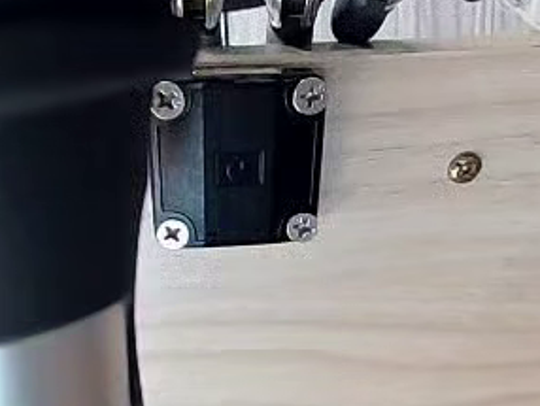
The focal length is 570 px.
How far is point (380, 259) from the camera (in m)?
0.187
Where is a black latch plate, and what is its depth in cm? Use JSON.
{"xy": [235, 165], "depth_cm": 14.8}
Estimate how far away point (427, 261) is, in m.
0.190
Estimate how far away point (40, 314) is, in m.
0.058
